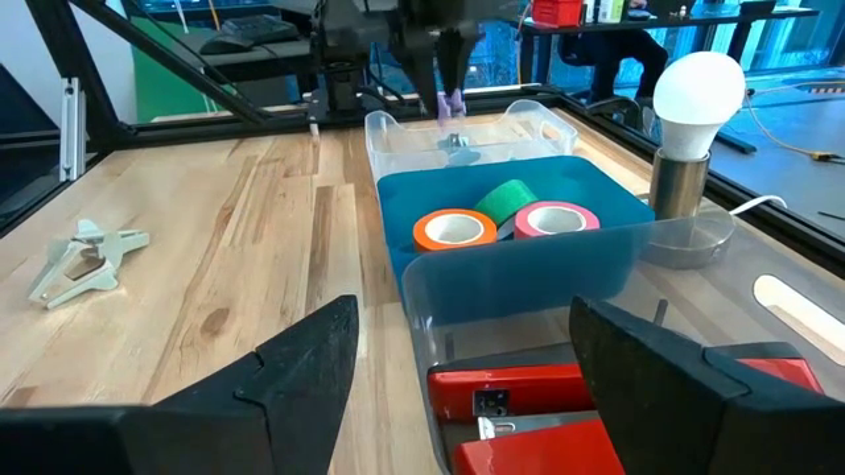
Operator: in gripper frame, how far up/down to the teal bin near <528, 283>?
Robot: 7.1 cm down.
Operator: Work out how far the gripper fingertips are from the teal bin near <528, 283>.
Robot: About 17.9 cm.
